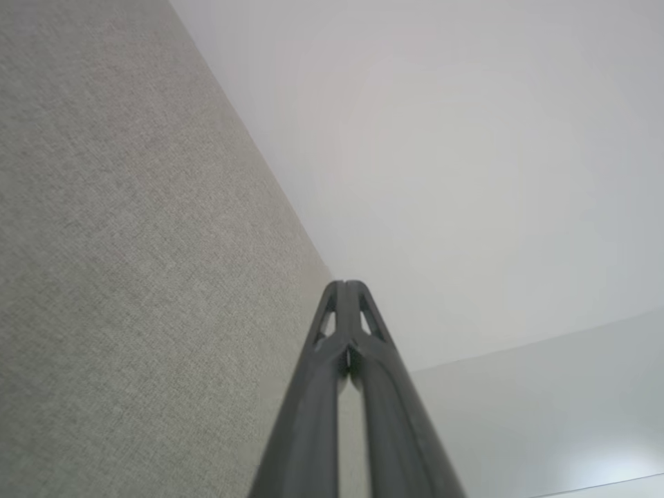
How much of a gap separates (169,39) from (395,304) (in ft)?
1.963

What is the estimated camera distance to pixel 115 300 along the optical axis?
0.561ft

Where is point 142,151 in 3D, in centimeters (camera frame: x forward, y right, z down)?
(21.9, -12.3, -6.3)

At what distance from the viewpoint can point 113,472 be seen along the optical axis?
0.490 feet

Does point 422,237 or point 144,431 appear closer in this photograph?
point 144,431

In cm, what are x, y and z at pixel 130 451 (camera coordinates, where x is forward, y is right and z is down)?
(15.8, -9.4, 9.4)

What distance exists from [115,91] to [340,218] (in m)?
0.440

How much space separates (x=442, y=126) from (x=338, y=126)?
16.0 centimetres

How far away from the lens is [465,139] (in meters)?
0.504

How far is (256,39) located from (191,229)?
0.375 m

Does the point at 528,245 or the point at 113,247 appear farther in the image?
the point at 528,245

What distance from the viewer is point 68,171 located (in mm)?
170

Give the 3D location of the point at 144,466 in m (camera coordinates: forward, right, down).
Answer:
(0.161, -0.089, 0.103)

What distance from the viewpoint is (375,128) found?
52.0 centimetres

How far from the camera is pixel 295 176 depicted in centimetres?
58.9

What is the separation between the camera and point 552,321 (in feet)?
2.242

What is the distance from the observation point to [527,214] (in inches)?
21.84

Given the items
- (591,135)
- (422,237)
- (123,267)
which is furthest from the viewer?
(422,237)

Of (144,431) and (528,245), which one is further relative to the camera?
(528,245)

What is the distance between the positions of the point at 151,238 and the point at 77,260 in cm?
4.5

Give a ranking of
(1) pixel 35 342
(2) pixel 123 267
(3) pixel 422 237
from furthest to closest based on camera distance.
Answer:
(3) pixel 422 237
(2) pixel 123 267
(1) pixel 35 342

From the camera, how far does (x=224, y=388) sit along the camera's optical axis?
0.215 m

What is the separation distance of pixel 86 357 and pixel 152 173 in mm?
119
